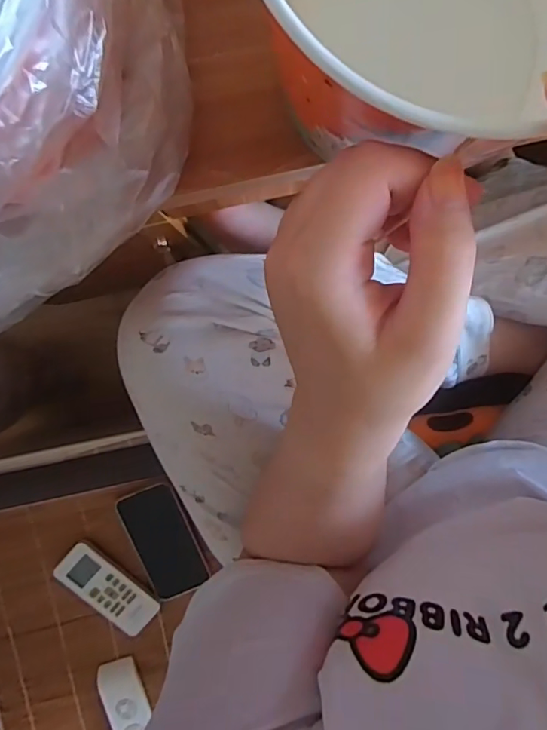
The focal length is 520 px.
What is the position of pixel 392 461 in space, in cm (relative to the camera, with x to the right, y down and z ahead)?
(11.1, 9.1, 48.7)

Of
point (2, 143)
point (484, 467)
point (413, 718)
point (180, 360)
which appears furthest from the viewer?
point (484, 467)

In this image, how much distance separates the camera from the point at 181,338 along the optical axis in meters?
0.387

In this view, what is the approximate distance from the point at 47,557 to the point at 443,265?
2.098 ft

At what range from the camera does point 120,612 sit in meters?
0.640

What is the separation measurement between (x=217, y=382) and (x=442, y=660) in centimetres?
22.8

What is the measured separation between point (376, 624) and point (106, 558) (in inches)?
17.65

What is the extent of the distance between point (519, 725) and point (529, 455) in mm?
274

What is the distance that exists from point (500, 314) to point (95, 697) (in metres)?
0.662

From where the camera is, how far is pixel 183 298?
39.8 centimetres

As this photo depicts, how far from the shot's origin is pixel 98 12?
0.164 m

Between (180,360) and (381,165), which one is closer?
(381,165)

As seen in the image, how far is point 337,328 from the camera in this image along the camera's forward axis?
18.3 cm

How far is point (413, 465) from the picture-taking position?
49.8 centimetres

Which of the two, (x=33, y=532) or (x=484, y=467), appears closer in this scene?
(x=484, y=467)

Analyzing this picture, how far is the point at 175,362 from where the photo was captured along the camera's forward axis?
0.388m

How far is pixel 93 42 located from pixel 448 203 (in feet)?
0.409

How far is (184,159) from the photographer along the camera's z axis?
27.2 centimetres

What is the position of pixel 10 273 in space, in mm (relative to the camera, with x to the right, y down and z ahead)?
(-130, -45, 258)

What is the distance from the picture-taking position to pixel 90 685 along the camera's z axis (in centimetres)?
65.3

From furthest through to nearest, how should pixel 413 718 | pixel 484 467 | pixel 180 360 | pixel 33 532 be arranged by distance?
pixel 33 532 > pixel 484 467 > pixel 180 360 > pixel 413 718

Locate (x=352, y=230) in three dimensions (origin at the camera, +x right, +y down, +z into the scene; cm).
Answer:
(2.6, -4.5, 17.2)

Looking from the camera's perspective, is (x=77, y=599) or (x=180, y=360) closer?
(x=180, y=360)
